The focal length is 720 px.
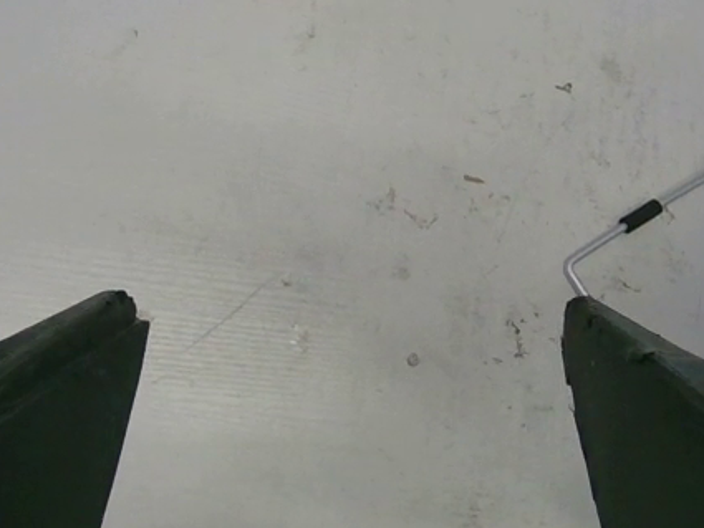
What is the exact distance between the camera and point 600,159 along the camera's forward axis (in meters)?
0.429

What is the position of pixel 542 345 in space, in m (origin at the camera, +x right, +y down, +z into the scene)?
(0.105, 0.044, 0.394)

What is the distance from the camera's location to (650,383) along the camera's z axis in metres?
0.100

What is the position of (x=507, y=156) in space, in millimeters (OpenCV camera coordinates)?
(91, -63, 415)

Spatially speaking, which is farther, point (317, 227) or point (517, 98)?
point (517, 98)

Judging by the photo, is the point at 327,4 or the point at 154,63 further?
the point at 327,4

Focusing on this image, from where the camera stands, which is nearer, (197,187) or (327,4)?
(197,187)

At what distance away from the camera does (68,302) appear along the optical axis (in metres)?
0.345

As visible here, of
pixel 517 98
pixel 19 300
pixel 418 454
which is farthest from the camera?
pixel 517 98

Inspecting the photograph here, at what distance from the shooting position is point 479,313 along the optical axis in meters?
0.390

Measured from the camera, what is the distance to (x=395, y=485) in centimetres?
36.0

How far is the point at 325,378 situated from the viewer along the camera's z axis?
364 mm

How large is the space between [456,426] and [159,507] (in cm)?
14.9

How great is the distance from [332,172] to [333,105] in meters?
0.040

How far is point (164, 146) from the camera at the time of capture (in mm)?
372

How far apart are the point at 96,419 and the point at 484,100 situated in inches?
13.42

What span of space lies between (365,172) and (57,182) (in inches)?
6.22

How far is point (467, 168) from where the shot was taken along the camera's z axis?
40.8 cm

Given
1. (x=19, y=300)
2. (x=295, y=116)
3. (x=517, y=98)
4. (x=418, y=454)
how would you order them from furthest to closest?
(x=517, y=98), (x=295, y=116), (x=418, y=454), (x=19, y=300)

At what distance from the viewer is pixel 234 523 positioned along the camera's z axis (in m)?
0.341

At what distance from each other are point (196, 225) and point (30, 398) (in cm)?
26.7

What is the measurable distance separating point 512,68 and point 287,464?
263mm

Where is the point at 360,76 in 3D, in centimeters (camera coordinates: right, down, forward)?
(0.5, -10.7, 40.6)
